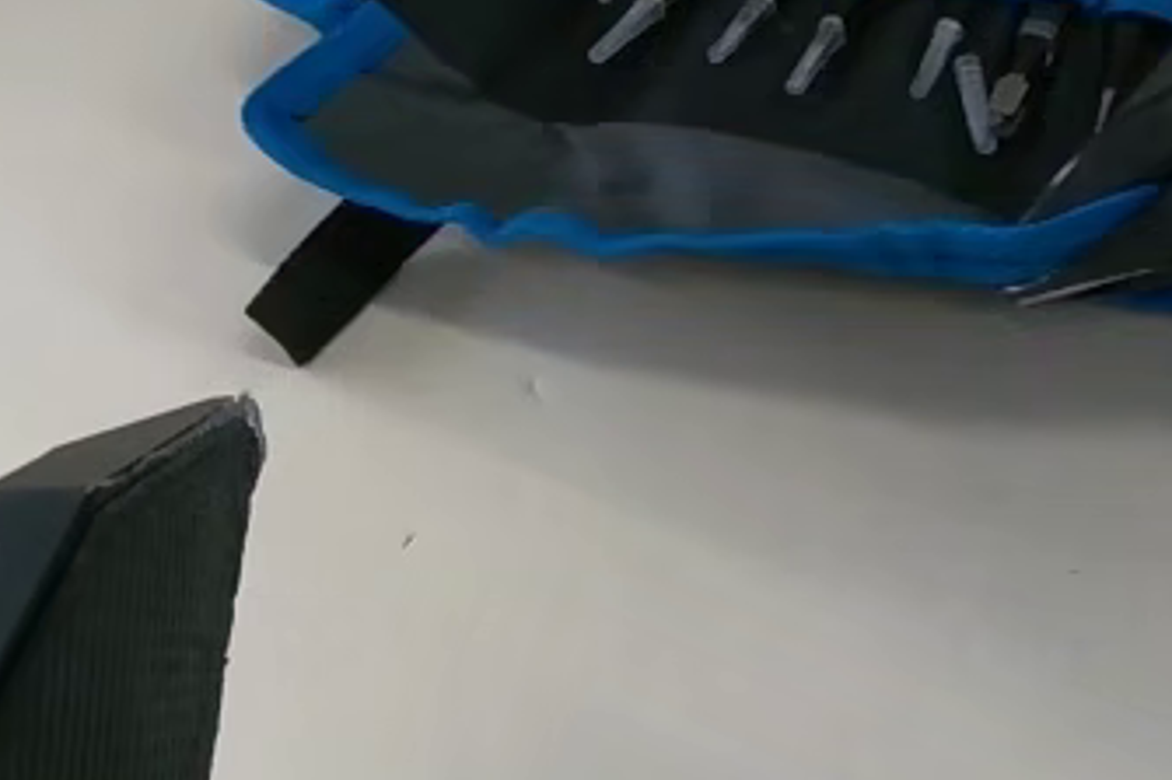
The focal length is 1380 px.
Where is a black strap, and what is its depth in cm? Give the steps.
Position in the image: (362, 246)
Edge pixels: (308, 236), (370, 298)
Apparent size = sqrt((370 - 308)^2 + (298 - 236)^2) = 88 px
Actual size: about 1.5 cm
Depth = focal length * actual size / apparent size = 1380 * 1.5 / 88 = 23.5 cm
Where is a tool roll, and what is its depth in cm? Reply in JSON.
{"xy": [648, 1], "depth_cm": 27.4}
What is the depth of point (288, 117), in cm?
24.5
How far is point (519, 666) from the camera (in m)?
0.179
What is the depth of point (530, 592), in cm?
18.7
